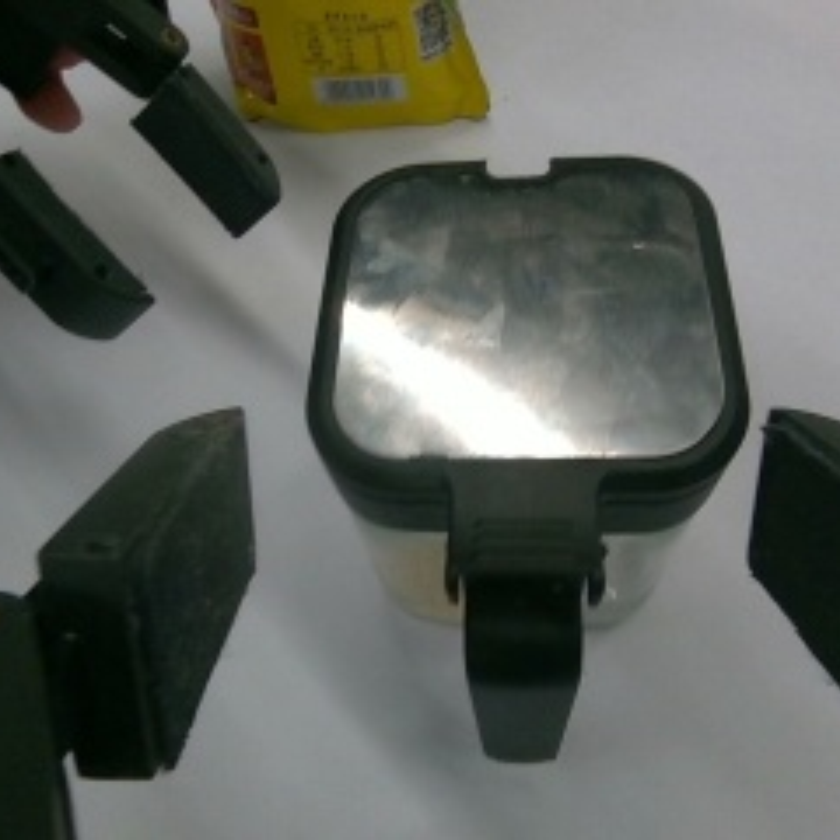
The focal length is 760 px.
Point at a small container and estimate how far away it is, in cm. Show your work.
Pixel: (530, 404)
Endpoints: (329, 468), (734, 450)
Size in the image = sqrt((734 - 329)^2 + (468 - 450)^2) = 405 px
Physical size ≈ 6.4 cm
Distance from the camera = focal length * physical size / size in the image = 760 * 6.4 / 405 = 12.0 cm
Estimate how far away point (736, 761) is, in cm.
17.3
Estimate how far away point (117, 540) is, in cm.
6.8
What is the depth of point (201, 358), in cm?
24.5
